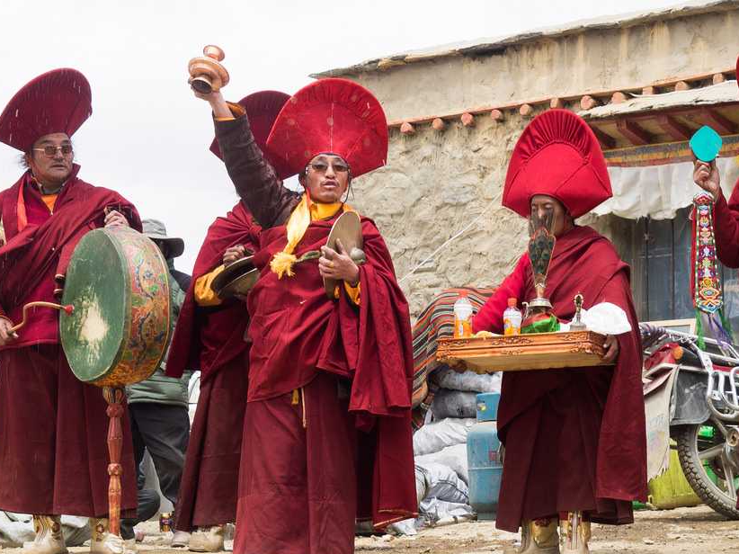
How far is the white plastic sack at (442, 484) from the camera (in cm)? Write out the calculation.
Edges: (417, 486), (467, 486)
True size ≈ 34.6 cm
Size in the image = 467 - 417 = 50 px
Focal length ≈ 1400 px
Distance = focal length · true size / size in the image = 1400 · 34.6 / 50 = 968.8 cm
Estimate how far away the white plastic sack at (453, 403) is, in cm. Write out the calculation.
Edges: (430, 405), (477, 405)
True size ≈ 36.4 cm
Size in the image = 477 - 430 = 47 px
Distance = focal length · true size / size in the image = 1400 · 36.4 / 47 = 1084.3 cm
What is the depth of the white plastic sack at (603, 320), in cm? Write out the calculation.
Edges: (581, 321), (629, 321)
True size ≈ 19.7 cm
Size in the image = 629 - 581 = 48 px
Distance = focal length · true size / size in the image = 1400 · 19.7 / 48 = 574.6 cm
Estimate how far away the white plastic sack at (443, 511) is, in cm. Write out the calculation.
Edges: (419, 512), (473, 512)
True size ≈ 35.6 cm
Size in the image = 473 - 419 = 54 px
Distance = focal length · true size / size in the image = 1400 · 35.6 / 54 = 923.0 cm
